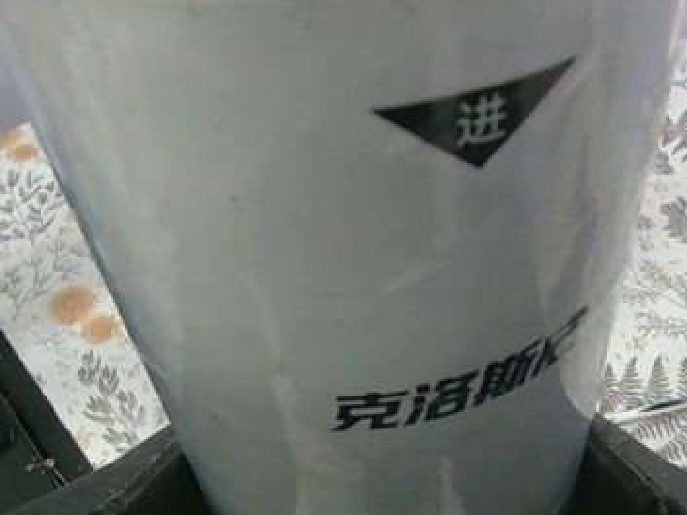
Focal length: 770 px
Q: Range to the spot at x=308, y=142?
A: 5.6 centimetres
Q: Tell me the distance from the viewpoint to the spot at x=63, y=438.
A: 55.4 centimetres
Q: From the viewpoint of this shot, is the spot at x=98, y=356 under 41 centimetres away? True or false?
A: false
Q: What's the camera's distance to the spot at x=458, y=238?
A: 6.3 centimetres
